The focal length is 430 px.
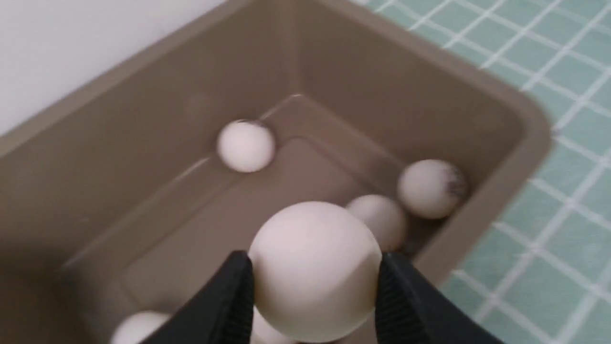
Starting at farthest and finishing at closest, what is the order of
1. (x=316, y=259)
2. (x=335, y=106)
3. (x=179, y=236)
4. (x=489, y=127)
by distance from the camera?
(x=335, y=106)
(x=179, y=236)
(x=489, y=127)
(x=316, y=259)

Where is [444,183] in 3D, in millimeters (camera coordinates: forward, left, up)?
(282, -89, -4)

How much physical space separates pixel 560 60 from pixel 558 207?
168 mm

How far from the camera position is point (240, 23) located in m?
0.325

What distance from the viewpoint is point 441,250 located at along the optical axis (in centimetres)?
19.7

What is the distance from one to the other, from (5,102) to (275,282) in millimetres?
241

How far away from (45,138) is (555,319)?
331 millimetres

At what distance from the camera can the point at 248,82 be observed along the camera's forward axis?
36.1 cm

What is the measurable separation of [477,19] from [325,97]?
19.7 centimetres

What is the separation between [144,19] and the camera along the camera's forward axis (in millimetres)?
294

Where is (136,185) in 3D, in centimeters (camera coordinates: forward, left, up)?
(32.8, 12.9, -0.6)

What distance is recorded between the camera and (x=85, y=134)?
0.282 m

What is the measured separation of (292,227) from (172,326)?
4.5 centimetres

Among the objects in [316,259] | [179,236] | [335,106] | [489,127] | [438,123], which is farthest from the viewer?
[335,106]

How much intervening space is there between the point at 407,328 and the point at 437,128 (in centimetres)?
21.6

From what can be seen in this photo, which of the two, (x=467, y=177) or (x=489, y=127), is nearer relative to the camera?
(x=489, y=127)

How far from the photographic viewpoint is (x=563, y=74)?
39.2 centimetres

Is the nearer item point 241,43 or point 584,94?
point 241,43

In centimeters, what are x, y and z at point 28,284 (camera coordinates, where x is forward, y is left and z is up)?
(28.3, 18.2, -7.0)

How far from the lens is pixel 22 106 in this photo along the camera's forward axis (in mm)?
267

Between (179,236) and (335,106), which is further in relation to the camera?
(335,106)

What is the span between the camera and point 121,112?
0.293m

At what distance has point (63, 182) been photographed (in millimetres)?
284
